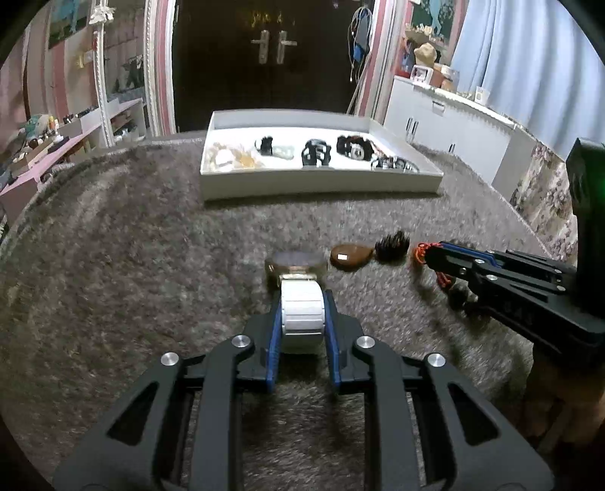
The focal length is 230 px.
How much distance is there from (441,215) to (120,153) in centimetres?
50.2

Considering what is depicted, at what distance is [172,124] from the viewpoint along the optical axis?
1.34m

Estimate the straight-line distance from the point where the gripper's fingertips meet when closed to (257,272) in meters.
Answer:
0.05

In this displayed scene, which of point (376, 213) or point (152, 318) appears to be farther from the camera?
point (376, 213)

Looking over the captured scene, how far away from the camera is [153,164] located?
268 mm

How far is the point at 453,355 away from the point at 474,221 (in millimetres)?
228

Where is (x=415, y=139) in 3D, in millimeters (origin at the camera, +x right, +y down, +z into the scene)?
(684, -609, 1192)

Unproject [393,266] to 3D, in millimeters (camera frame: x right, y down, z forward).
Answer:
(80, 22, 192)

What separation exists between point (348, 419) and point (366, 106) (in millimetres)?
1864

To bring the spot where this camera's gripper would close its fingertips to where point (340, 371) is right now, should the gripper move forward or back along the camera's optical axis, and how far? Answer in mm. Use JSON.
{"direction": "back", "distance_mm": 64}

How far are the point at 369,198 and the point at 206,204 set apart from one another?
0.596 ft

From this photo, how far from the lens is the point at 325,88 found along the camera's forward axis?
58.74 inches

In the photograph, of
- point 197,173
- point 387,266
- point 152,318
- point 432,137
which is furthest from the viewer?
point 432,137

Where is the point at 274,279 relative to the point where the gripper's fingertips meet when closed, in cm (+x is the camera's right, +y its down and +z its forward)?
(-1.8, -0.9, 2.3)

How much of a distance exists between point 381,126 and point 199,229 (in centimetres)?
39.5

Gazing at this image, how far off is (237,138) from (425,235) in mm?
308

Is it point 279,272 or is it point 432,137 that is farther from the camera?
point 432,137

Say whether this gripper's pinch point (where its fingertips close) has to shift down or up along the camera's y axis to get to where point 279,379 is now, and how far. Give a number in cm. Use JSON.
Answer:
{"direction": "down", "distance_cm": 4.5}

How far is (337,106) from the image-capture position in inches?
63.81

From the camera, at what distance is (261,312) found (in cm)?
14.8

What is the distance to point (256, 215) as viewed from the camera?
0.709 ft

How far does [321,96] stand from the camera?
1536 millimetres

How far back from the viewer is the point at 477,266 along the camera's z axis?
0.11m

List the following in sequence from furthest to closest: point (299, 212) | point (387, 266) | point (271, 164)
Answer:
1. point (271, 164)
2. point (299, 212)
3. point (387, 266)

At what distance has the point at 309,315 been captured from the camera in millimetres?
101

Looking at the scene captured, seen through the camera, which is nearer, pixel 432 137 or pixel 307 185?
pixel 307 185

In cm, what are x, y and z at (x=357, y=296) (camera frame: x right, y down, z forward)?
(4.1, 4.1, 16.6)
